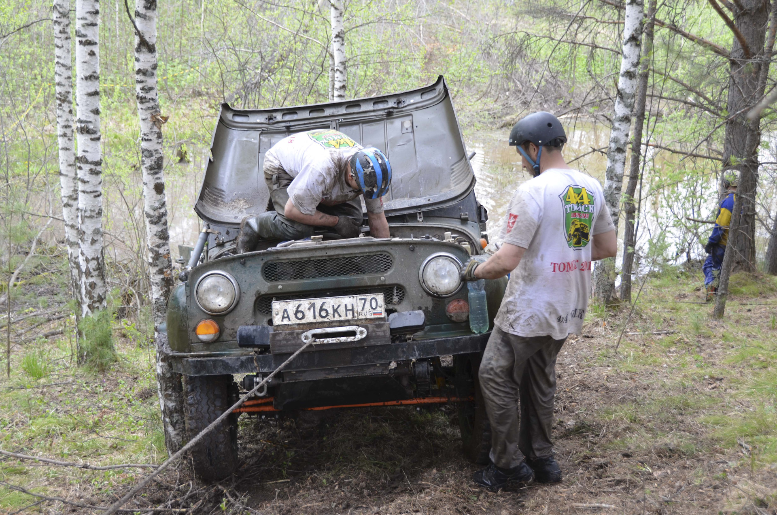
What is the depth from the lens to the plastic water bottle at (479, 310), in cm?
316.2
